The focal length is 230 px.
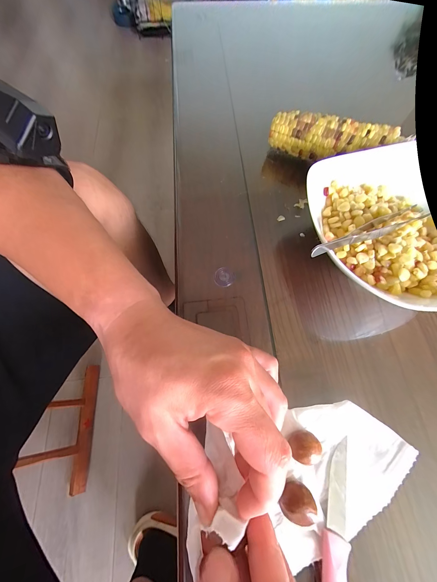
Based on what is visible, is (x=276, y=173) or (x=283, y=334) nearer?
(x=283, y=334)

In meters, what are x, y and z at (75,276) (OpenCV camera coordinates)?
(-0.097, -0.010, 0.155)

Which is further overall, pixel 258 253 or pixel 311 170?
pixel 258 253

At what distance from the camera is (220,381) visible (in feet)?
0.394

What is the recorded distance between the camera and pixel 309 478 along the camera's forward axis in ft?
0.578

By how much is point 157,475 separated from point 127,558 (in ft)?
0.532

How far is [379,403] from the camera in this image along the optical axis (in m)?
0.205

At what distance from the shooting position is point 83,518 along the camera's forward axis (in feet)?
1.819

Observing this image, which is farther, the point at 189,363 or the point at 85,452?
the point at 85,452

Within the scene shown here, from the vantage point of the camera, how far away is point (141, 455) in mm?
619

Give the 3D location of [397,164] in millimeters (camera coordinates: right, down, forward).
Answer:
(203, -144, 258)

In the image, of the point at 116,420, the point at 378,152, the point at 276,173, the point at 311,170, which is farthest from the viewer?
the point at 116,420

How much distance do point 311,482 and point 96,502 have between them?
66.4cm

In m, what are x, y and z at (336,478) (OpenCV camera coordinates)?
(0.091, 0.145, 0.176)

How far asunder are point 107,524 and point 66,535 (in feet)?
0.303

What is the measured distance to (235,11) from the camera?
525 mm

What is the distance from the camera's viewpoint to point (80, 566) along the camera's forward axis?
513 mm

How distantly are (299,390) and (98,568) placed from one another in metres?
0.703

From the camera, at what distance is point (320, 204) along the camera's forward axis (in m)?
0.239

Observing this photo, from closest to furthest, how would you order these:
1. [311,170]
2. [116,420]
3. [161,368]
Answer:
1. [161,368]
2. [311,170]
3. [116,420]

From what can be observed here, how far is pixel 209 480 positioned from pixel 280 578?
0.051m

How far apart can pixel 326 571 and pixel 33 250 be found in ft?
0.985

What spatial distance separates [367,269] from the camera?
221mm
